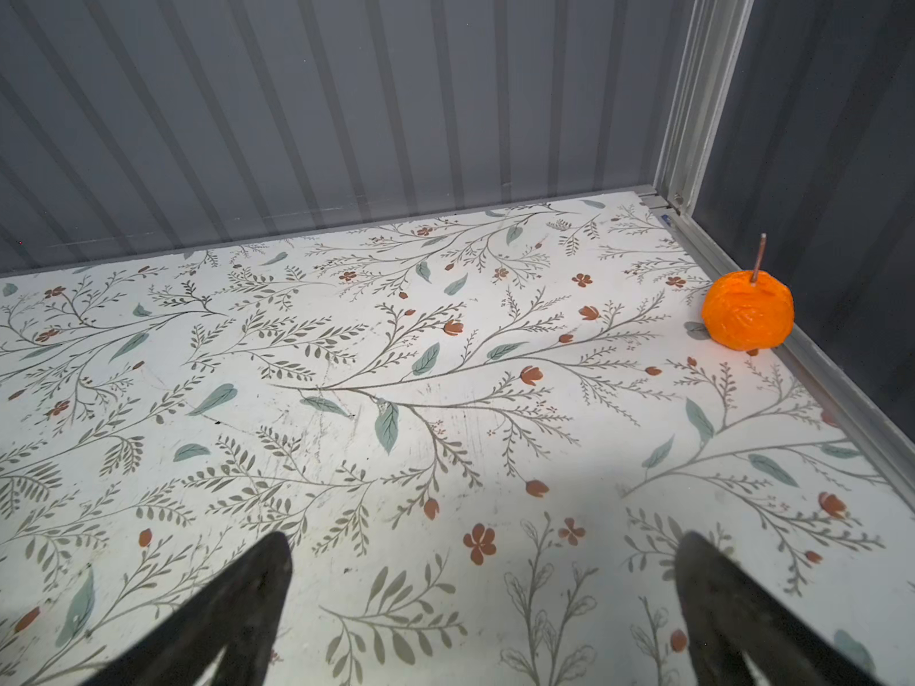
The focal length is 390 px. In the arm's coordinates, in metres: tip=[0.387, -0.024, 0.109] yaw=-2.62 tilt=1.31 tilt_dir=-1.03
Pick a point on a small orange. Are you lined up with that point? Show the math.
Small orange: at (746, 310)
Where the gripper would land if lowered vertically: (496, 656)
Gap right in the image: about 0.161 m
Gap up in the image: about 0.150 m
Image right, in the arm's axes = (cos(yaw), sin(yaw)) = (cos(-2.62), sin(-2.62)) = (-0.867, -0.498)
Image up, in the arm's axes = (-sin(yaw), cos(yaw)) = (0.498, -0.867)
Move = gap right * image right + gap up * image up = 0.161 * (-0.867, -0.498) + 0.150 * (0.498, -0.867) = (-0.065, -0.210) m
Goal = tip + move = (0.387, -0.024) + (-0.065, -0.210) = (0.322, -0.234) m
Length of the move = sqrt((-0.065)^2 + (-0.210)^2) = 0.220 m
Lined up (within 0.02 m)? 0.220 >= 0.02, so no
